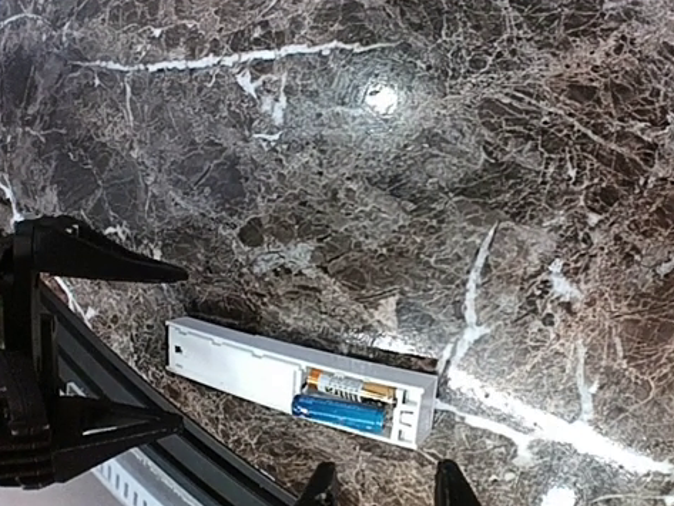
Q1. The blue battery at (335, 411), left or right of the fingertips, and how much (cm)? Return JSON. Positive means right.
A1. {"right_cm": -2.2}

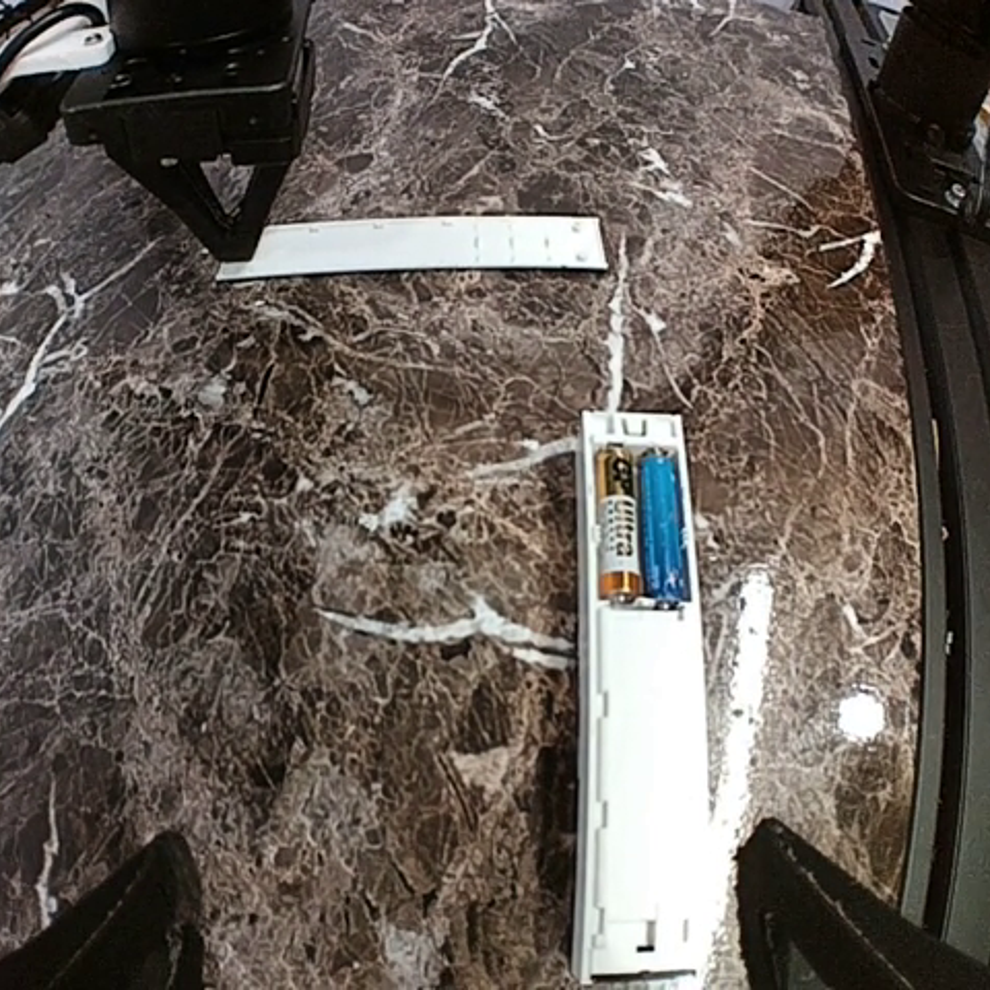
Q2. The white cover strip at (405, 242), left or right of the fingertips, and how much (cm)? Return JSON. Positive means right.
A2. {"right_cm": -2.3}

